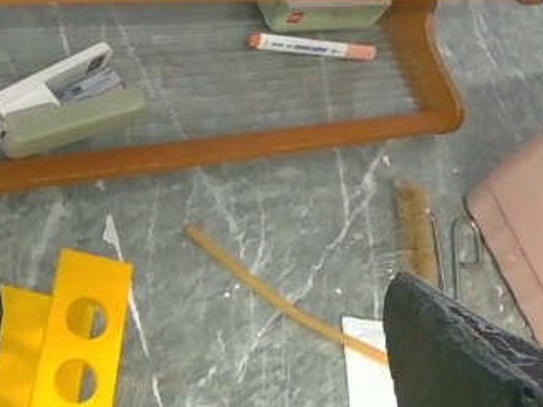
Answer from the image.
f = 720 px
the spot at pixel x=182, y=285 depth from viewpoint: 49 cm
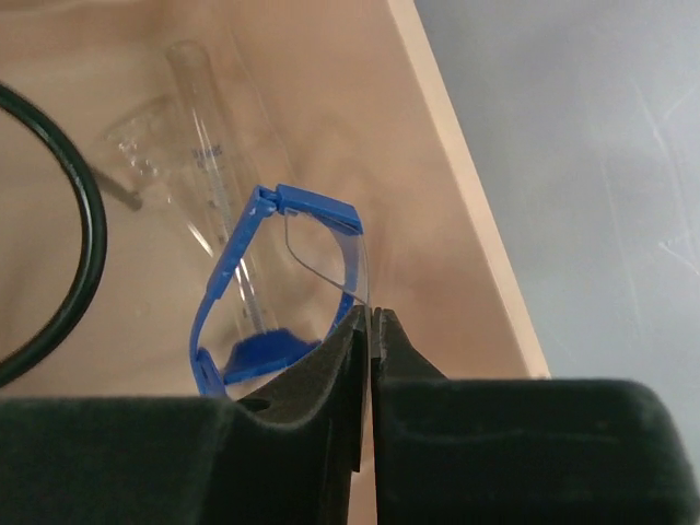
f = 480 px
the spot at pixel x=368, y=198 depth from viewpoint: 21 cm
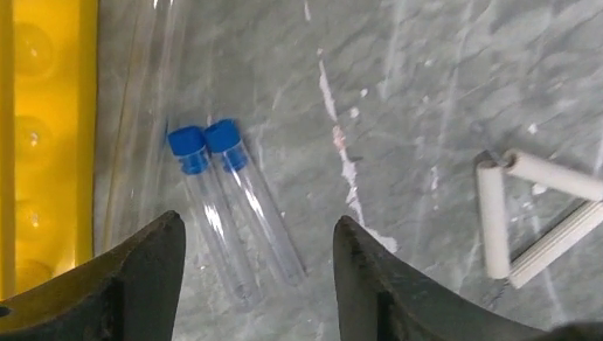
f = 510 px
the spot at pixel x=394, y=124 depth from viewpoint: 21 cm
